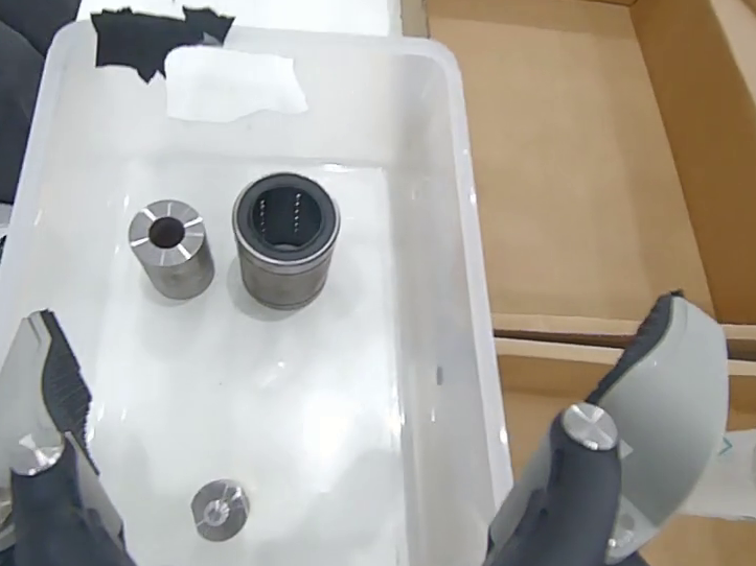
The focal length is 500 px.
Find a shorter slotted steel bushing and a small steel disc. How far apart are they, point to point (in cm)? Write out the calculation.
Shorter slotted steel bushing: at (167, 249), depth ≈ 25.2 cm
Small steel disc: at (220, 511), depth ≈ 21.0 cm
Offset in the image plane ≈ 11.9 cm
Depth offset = 25.2 − 21.0 = 4.2 cm
Distance = √(offset in the image plane² + depth offset²) = √(11.9² + 4.2²) = 12.6 cm
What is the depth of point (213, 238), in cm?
31.2
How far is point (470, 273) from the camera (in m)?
0.212
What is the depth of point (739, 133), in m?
0.313
